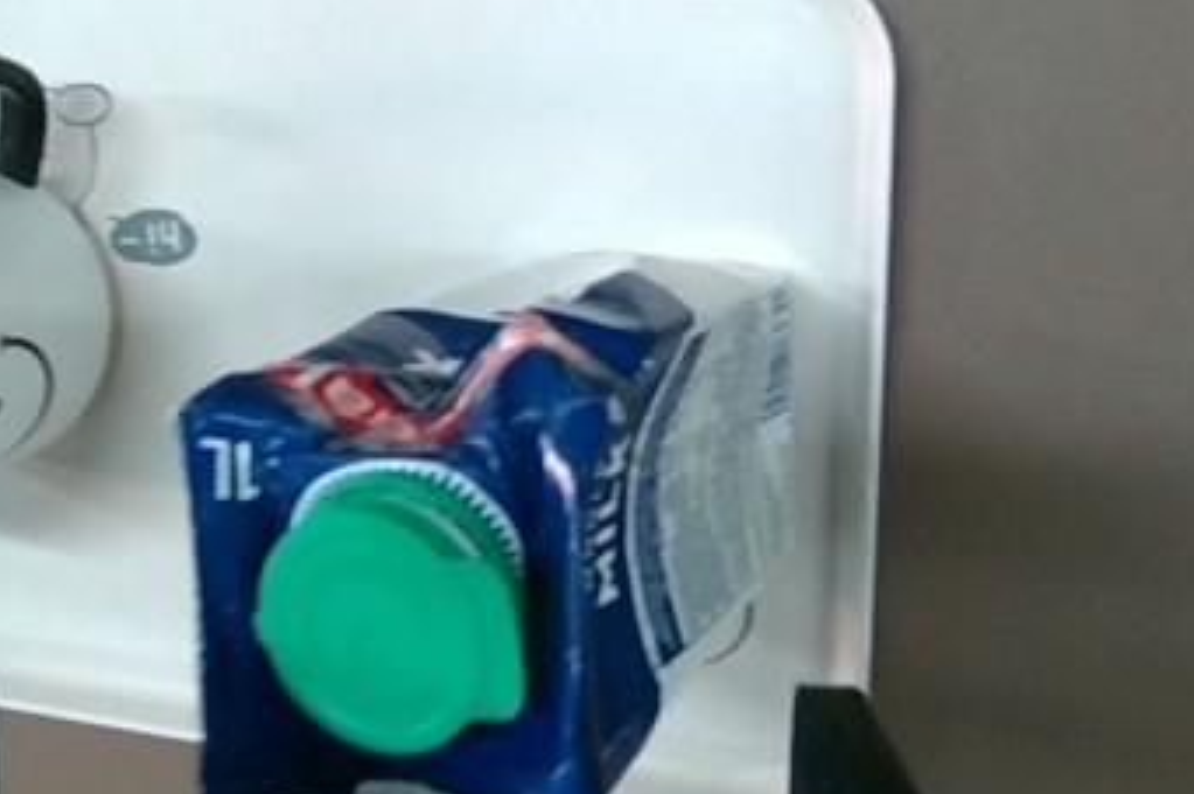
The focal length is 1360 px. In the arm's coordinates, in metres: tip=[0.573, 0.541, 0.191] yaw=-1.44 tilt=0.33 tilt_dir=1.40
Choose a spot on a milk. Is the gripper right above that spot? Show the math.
Milk: at (435, 680)
Spot straight below the gripper: (406, 718)
Gap right in the picture ≈ 0.006 m
Gap up in the picture ≈ 0.007 m
Picture right, in the arm's axes = (cos(yaw), sin(yaw)) = (cos(-1.44), sin(-1.44)) = (0.130, -0.991)
Picture up, in the arm's axes = (-sin(yaw), cos(yaw)) = (0.991, 0.130)
Move = gap right × picture right + gap up × picture up = 0.006 × (0.130, -0.991) + 0.007 × (0.991, 0.130) = (0.008, -0.005) m
Goal = tip + move = (0.573, 0.541) + (0.008, -0.005) = (0.581, 0.536) m
Length of the move = √(0.008² + (-0.005)²) = 0.009 m
Lined up (within 0.02 m)? 0.009 < 0.02, so yes
